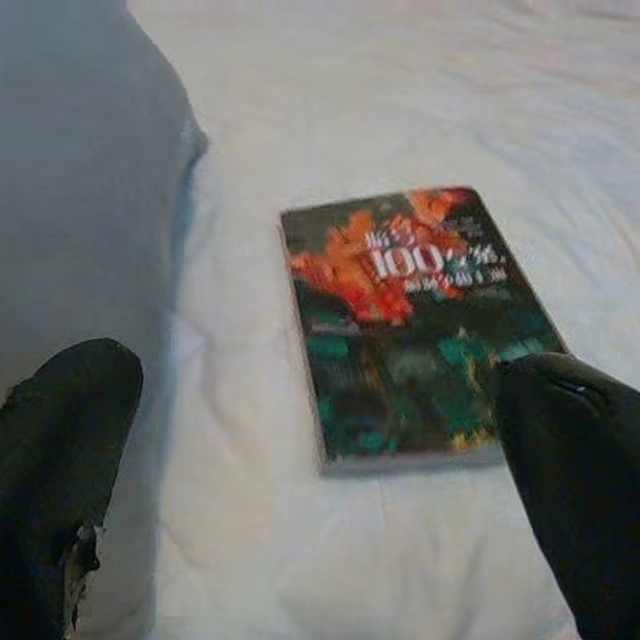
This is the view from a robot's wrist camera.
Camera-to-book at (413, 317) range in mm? 328 mm.
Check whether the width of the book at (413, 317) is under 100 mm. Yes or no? No.
